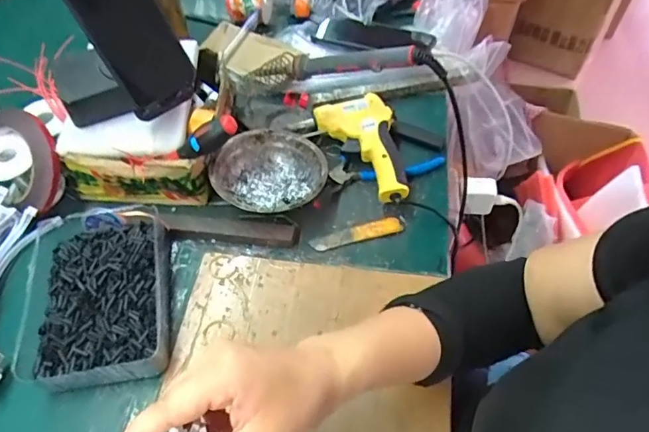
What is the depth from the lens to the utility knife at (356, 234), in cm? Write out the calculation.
Edge pixels: (310, 246), (404, 222)
True span parallel to the image plane ~ 10.6 cm
Apparent span = sqrt((404 - 310)**2 + (246 - 222)**2) = 97 px
Focal length ~ 490 px
Distance from the camera = focal length * true span / apparent span = 490 * 10.6 / 97 = 53.5 cm
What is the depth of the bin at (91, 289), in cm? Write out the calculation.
Edge pixels: (92, 209), (92, 387)
True span parallel to the image plane ~ 17.9 cm
Apparent span = 387 - 209 = 178 px
Distance from the camera = focal length * true span / apparent span = 490 * 17.9 / 178 = 49.3 cm
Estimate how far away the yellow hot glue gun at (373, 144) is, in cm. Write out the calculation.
Edge pixels: (356, 98), (384, 204)
True span parallel to the image plane ~ 12.9 cm
Apparent span = sqrt((384 - 356)**2 + (204 - 98)**2) = 110 px
Distance from the camera = focal length * true span / apparent span = 490 * 12.9 / 110 = 57.5 cm
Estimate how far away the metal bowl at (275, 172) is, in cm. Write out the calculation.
Edge pixels: (208, 171), (328, 171)
True span parallel to the image plane ~ 13.7 cm
Apparent span = 328 - 208 = 120 px
Distance from the camera = focal length * true span / apparent span = 490 * 13.7 / 120 = 55.9 cm
